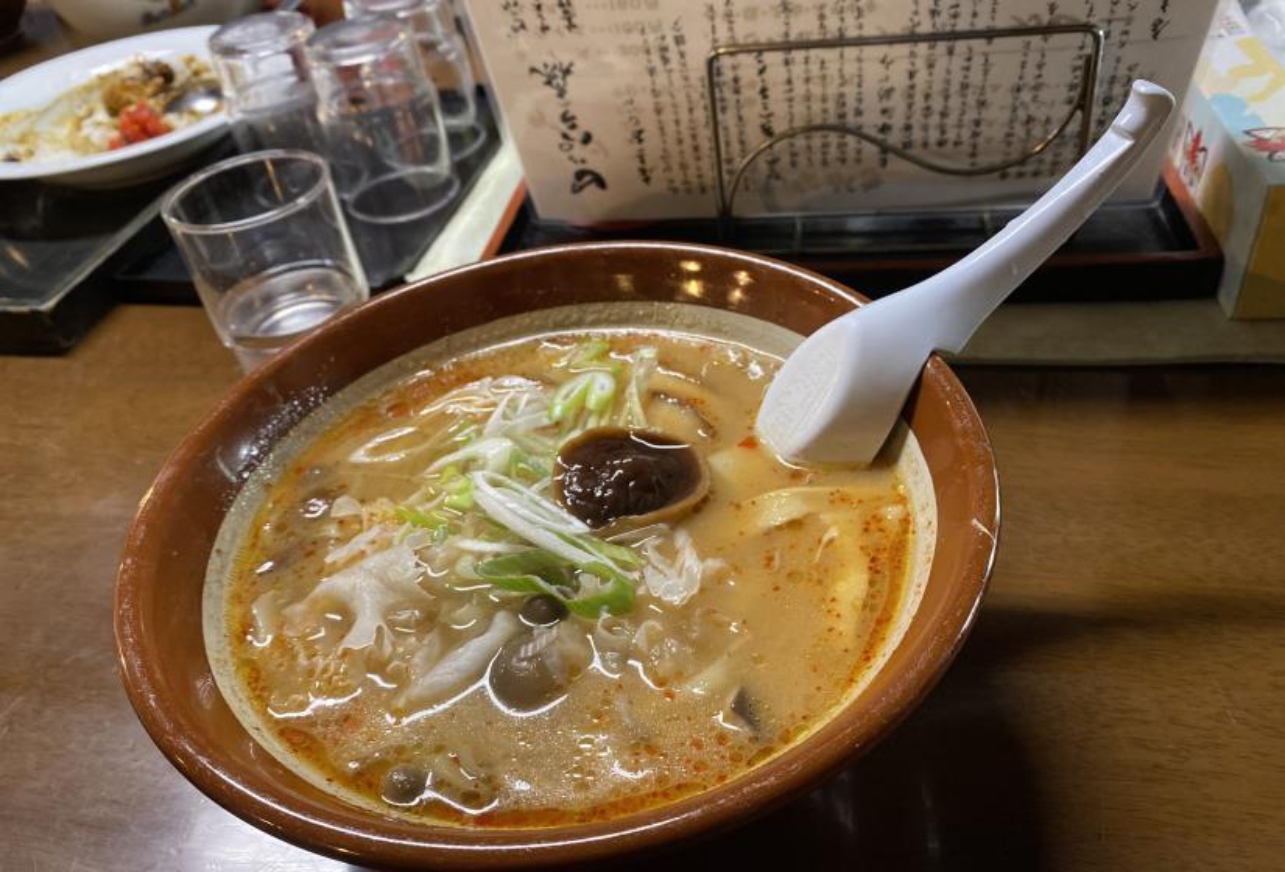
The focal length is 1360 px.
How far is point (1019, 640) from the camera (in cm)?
39.4
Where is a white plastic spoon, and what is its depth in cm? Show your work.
Location: (935, 309)
Edge pixels: (773, 449), (1172, 106)
Size in the image = sqrt((1172 - 773)^2 + (449 - 106)^2) = 526 px
Actual size: about 14.9 cm
Distance = focal length * actual size / size in the image = 1360 * 14.9 / 526 = 38.5 cm
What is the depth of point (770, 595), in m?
0.380
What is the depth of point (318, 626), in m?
0.389
